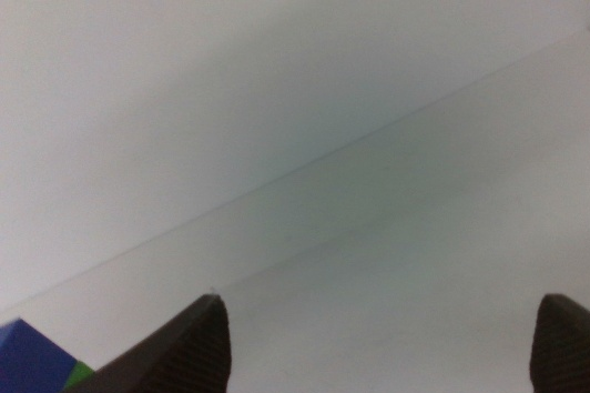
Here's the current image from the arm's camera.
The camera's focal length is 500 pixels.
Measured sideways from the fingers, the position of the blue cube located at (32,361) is 21 centimeters to the left.
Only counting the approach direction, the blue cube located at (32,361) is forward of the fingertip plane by 16 centimeters.
